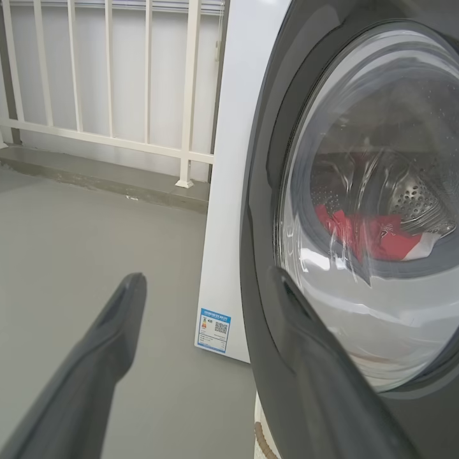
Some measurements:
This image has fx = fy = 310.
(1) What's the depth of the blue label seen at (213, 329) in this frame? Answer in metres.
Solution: That's 0.614 metres.
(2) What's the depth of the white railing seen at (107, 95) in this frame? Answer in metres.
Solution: That's 1.182 metres.
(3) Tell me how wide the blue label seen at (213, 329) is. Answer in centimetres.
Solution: It measures about 6.2 centimetres.
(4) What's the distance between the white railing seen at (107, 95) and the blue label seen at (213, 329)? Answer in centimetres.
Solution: That's roughly 98.2 centimetres.
